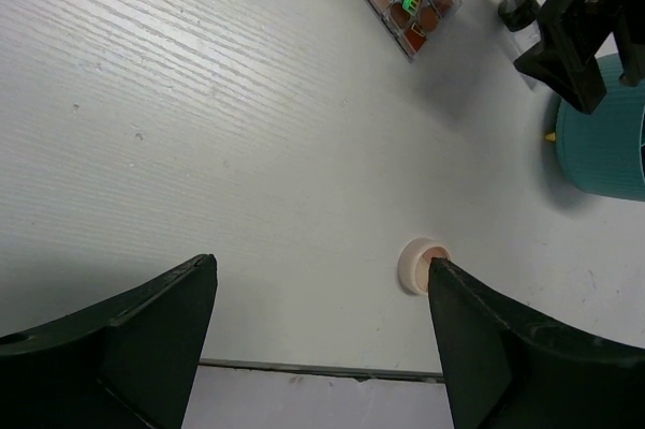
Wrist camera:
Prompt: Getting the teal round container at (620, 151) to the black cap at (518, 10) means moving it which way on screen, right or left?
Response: left

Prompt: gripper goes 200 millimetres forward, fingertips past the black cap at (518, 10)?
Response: nope

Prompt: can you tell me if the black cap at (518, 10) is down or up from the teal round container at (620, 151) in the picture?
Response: up

